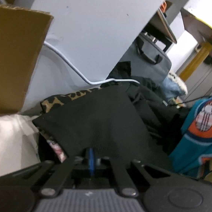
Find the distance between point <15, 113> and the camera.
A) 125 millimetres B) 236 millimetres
B)
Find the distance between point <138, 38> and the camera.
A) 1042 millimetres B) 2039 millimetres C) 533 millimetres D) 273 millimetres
C)
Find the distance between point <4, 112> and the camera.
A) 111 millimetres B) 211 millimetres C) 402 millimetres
B)
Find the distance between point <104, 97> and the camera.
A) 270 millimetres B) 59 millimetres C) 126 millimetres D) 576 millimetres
A)
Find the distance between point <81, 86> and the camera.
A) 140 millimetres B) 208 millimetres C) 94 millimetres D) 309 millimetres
D)
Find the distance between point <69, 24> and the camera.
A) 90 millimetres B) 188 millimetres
B)
